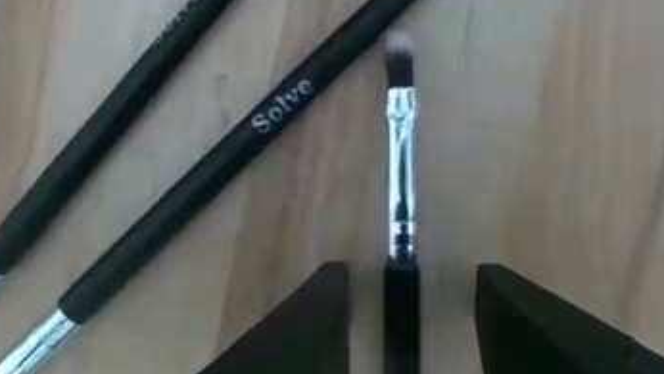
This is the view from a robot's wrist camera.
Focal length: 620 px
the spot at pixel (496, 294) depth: 92 millimeters.
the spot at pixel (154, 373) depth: 98 millimeters.
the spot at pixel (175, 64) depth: 91 millimeters.
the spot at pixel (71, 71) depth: 92 millimeters.
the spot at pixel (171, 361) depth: 98 millimeters.
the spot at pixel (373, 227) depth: 97 millimeters.
